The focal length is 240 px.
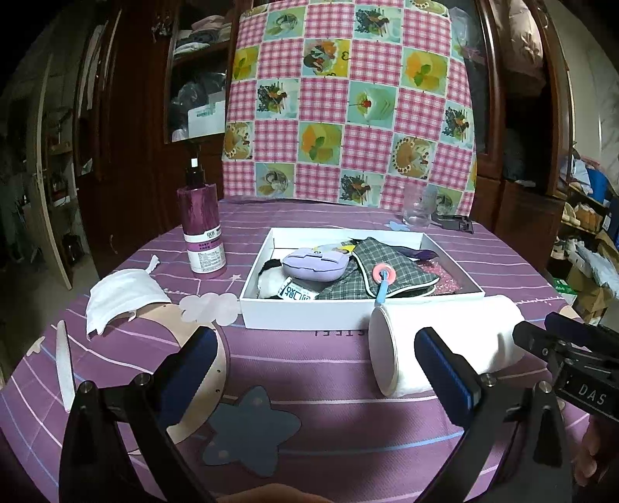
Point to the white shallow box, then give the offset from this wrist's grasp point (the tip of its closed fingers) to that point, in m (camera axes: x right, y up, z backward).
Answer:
(305, 315), offset (-0.009, -0.020, -0.096)

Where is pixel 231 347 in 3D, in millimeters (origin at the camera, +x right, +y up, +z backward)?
(-82, -86, -211)

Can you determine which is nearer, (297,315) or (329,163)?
(297,315)

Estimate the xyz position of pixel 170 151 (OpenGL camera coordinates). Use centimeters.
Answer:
(-51.8, 38.5, -67.0)

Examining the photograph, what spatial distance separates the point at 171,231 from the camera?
49.6 centimetres

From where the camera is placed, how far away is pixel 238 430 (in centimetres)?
13.6

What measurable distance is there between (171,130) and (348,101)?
2.090 ft

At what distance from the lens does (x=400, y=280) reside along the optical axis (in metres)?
0.233

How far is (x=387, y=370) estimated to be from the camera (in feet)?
0.510

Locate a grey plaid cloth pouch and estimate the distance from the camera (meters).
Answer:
(409,273), 0.234 meters

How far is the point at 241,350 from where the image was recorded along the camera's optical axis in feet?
0.688

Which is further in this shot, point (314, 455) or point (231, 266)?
point (231, 266)

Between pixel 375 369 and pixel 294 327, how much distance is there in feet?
0.303

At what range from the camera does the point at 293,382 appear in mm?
181

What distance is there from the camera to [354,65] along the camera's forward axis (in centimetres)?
44.1

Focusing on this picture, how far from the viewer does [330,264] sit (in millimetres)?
235

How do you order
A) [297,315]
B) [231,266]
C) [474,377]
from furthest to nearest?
[231,266] > [297,315] > [474,377]

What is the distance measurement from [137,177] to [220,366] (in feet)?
3.087

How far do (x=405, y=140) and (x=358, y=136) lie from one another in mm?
124
